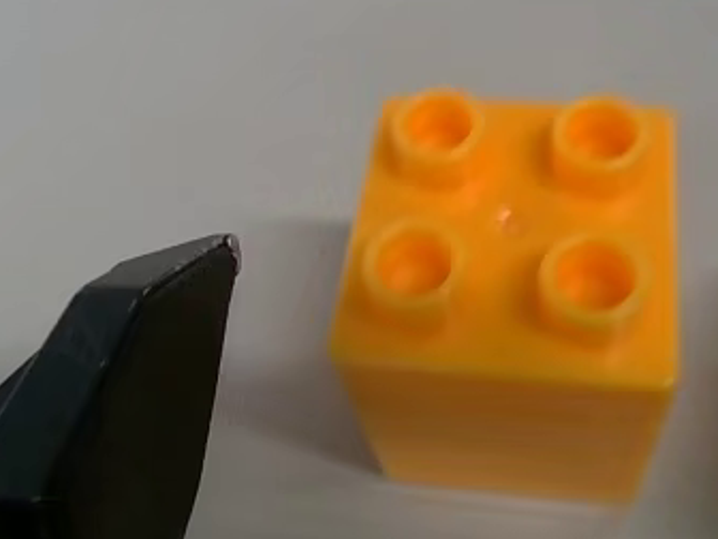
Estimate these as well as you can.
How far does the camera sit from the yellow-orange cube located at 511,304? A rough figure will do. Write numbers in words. Seventy-five millimetres.
